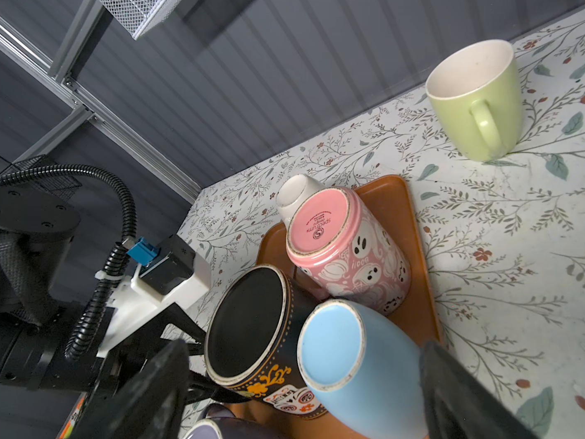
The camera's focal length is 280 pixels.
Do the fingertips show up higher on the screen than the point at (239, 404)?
yes
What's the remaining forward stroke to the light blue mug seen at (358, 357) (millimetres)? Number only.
53
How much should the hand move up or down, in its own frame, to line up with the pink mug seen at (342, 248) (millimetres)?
55 down
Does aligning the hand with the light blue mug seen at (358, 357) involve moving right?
yes
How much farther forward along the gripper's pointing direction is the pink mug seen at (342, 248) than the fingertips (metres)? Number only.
0.127
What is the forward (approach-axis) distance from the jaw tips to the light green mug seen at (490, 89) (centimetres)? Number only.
21.0
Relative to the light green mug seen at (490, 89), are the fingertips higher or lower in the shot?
lower
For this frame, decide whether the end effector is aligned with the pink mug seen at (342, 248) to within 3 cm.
no
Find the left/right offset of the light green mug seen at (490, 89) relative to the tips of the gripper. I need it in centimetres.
17.8 to the right
